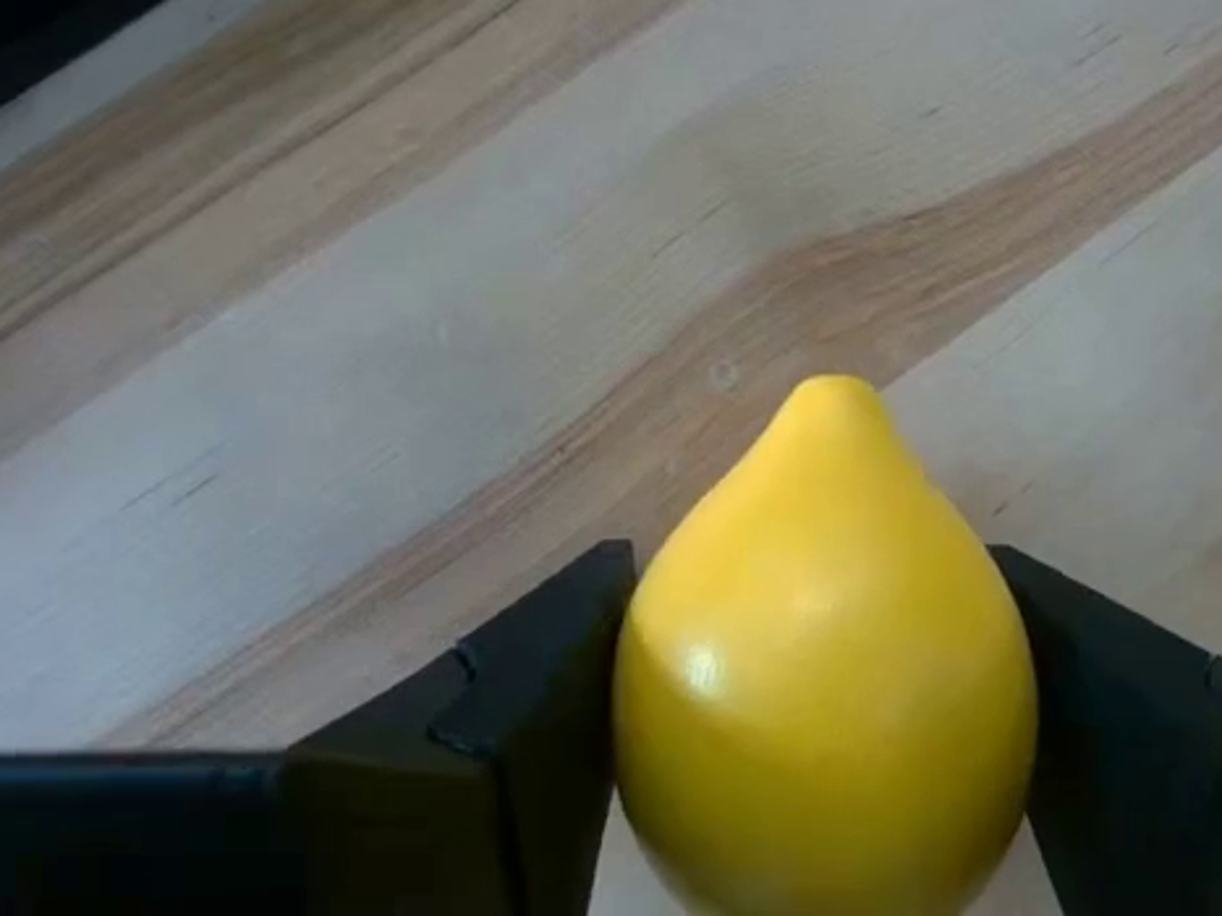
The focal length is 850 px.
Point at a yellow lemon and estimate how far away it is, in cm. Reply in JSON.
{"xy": [822, 702], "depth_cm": 7.3}
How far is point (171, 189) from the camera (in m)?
0.11
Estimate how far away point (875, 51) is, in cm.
11.6
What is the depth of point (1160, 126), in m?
0.12
